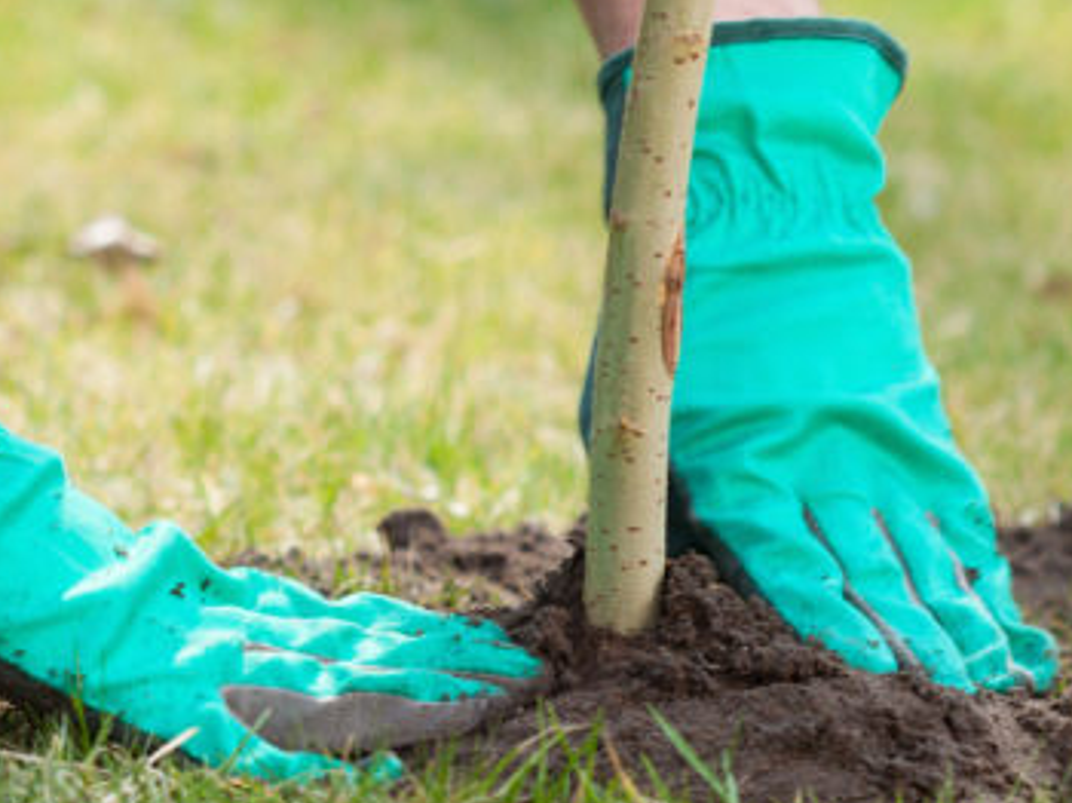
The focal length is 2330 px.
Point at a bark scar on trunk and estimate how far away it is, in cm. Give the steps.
Position in the image: (672, 301)
Opposite edges: (669, 375), (678, 231)
Span in the image = sqrt((678 - 669)^2 + (375 - 231)^2) = 144 px
Actual span ≈ 4.2 cm
Distance from the camera = focal length * actual span / span in the image = 2330 * 4.2 / 144 = 68.0 cm
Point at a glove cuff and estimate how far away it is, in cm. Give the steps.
Position in the image: (779, 114)
Opposite edges: (607, 148), (902, 84)
Span in the image = sqrt((902 - 607)^2 + (148 - 84)^2) = 302 px
Actual span ≈ 10.1 cm
Distance from the camera = focal length * actual span / span in the image = 2330 * 10.1 / 302 = 77.9 cm
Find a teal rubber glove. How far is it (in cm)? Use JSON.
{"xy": [102, 586], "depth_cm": 71.9}
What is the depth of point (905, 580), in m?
0.759
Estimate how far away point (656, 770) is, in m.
0.683
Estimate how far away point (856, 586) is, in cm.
75.3
